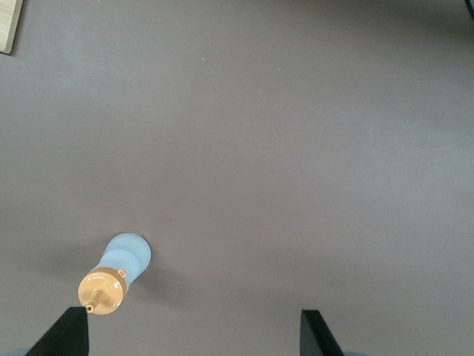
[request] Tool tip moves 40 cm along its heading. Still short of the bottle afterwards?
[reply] no
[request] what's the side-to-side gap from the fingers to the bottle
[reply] left 11.6 cm
